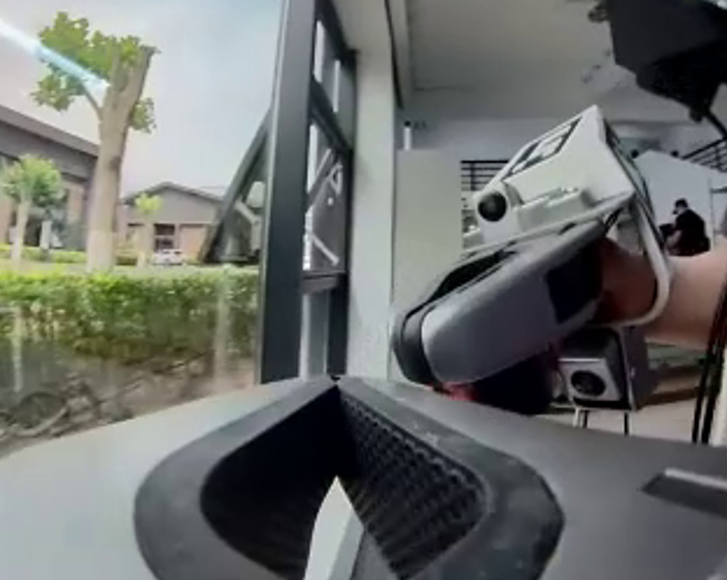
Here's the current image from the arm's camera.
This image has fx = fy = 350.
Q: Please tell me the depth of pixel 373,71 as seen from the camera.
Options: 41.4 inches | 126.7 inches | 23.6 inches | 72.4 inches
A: 72.4 inches
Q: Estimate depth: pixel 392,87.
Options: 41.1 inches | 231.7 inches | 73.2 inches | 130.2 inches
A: 73.2 inches
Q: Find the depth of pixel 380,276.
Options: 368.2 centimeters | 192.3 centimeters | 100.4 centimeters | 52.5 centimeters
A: 192.3 centimeters
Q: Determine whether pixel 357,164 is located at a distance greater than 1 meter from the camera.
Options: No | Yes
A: Yes
